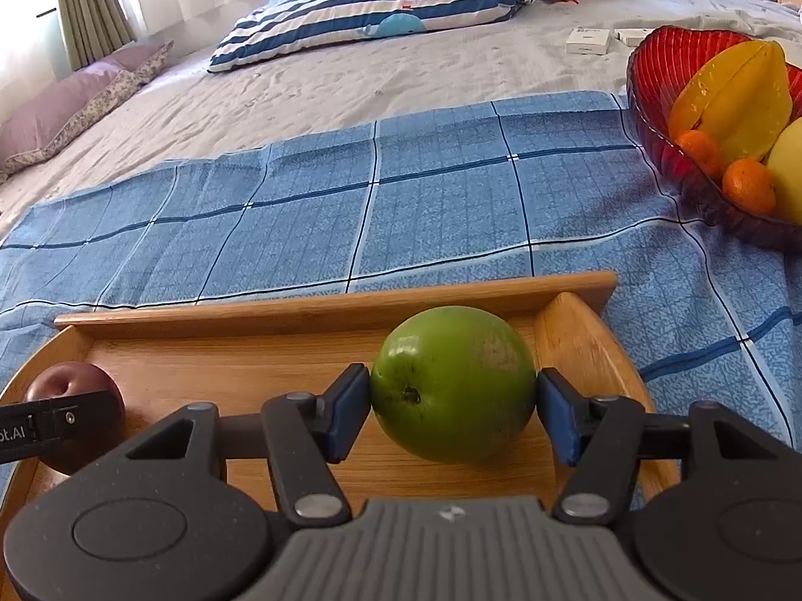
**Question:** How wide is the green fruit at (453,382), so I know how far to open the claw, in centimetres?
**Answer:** about 4.7 centimetres

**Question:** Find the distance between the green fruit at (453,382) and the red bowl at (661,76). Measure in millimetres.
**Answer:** about 300 millimetres

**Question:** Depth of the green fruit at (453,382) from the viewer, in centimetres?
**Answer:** about 11.7 centimetres

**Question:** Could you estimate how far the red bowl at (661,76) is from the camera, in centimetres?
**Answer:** about 30.3 centimetres

